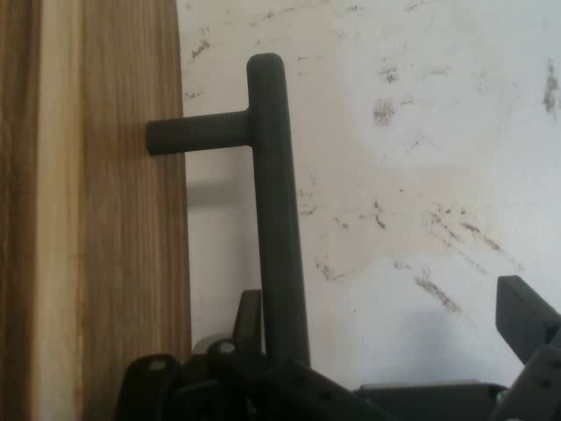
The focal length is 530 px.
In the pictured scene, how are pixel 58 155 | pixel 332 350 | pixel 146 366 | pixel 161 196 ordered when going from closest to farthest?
pixel 146 366 < pixel 58 155 < pixel 161 196 < pixel 332 350

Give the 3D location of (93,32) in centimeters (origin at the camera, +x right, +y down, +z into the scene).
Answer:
(-5.8, -5.5, 16.5)

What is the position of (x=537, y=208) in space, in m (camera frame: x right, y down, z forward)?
(0.118, -0.001, 0.245)

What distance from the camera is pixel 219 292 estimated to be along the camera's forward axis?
0.843ft

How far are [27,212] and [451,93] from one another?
203 millimetres

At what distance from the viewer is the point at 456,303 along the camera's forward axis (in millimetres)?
241

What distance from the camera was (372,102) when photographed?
0.267m

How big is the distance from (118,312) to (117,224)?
0.090ft

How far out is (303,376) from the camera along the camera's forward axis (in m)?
0.108

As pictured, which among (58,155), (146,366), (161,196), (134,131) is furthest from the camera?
(161,196)

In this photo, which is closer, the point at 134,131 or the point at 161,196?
the point at 134,131

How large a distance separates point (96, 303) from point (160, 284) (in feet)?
0.183

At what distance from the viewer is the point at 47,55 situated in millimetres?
148

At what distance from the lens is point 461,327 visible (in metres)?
0.239

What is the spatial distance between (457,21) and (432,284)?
133mm

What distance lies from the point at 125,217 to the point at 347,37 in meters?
0.161

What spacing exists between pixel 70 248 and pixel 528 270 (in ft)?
0.638

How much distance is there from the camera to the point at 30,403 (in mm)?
126

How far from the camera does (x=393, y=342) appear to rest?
0.241 metres

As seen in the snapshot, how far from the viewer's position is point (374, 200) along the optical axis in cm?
25.6

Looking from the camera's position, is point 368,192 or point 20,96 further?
point 368,192

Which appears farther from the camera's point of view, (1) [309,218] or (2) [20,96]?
(1) [309,218]

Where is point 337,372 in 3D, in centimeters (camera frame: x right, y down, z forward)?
(2.6, 7.4, 24.1)
